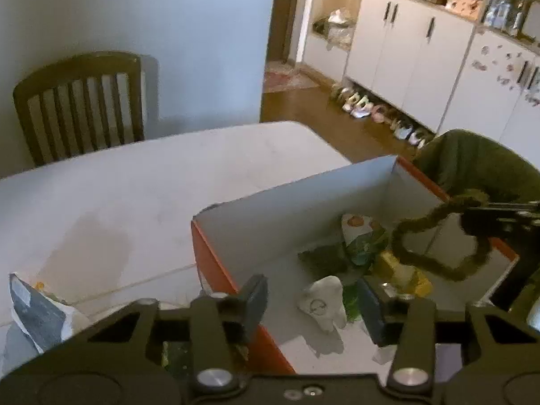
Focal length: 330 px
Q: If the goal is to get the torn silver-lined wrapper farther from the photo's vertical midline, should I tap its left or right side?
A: Right.
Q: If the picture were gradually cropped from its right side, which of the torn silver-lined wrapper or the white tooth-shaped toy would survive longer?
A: The torn silver-lined wrapper.
